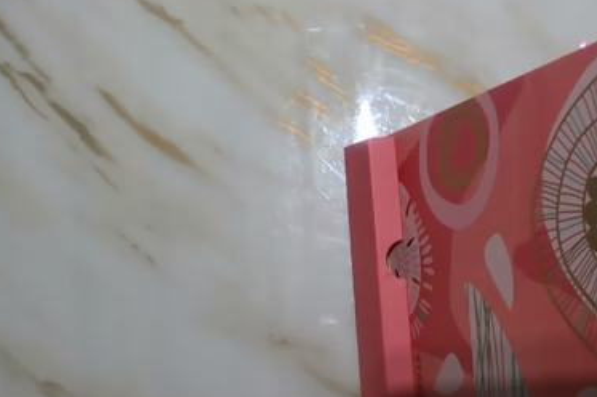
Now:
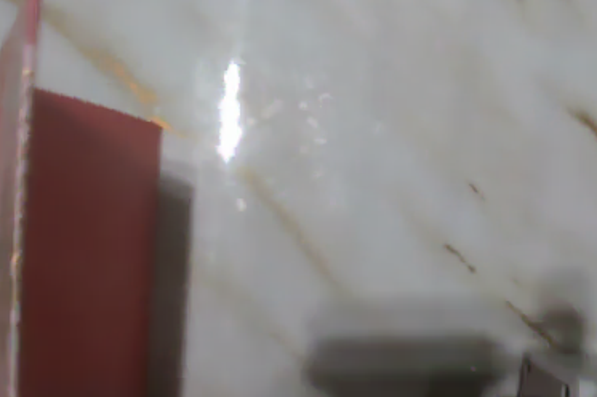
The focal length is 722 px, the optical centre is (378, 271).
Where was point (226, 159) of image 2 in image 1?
hidden
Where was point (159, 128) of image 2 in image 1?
hidden
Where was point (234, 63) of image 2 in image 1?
hidden
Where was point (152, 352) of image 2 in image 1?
hidden
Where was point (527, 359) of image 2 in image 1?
out of view
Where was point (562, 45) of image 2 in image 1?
out of view
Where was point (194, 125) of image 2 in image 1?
hidden
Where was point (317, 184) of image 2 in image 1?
out of view
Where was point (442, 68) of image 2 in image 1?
out of view
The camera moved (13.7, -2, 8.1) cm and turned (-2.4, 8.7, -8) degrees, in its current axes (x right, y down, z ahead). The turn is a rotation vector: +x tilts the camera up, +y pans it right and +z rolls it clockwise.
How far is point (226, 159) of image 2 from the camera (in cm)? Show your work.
In image 1: hidden, so can't triangulate
Depth: about 35.5 cm
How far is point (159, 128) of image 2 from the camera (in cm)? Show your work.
In image 1: hidden, so can't triangulate
Depth: about 34.7 cm
